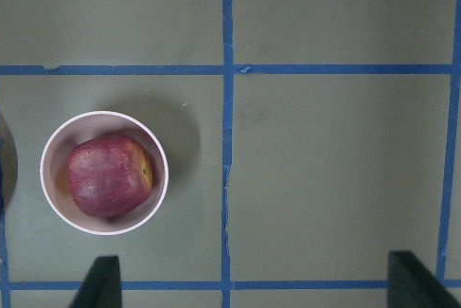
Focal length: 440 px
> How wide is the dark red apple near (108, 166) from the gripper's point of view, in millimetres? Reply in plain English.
76 millimetres, roughly.
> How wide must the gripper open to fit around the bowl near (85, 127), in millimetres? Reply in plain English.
Maybe 118 millimetres.
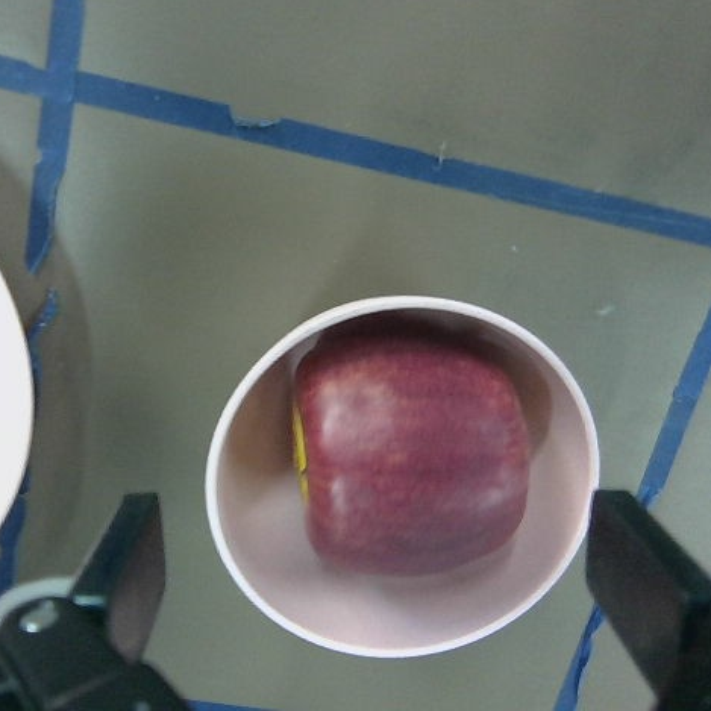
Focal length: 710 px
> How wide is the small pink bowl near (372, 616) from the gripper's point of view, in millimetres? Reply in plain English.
118 millimetres, roughly.
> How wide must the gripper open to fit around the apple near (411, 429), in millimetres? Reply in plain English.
Maybe 70 millimetres.
